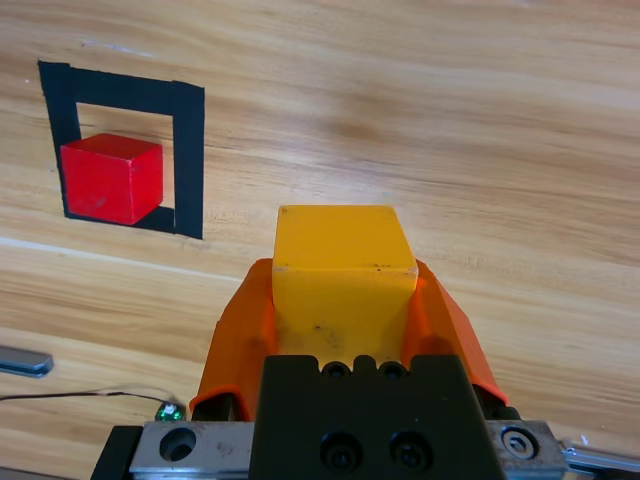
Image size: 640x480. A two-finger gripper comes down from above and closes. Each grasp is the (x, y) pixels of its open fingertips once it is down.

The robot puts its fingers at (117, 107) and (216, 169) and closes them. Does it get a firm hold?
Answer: No

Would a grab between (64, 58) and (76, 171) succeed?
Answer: No

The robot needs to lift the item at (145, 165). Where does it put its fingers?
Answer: [[77, 119], [177, 173]]

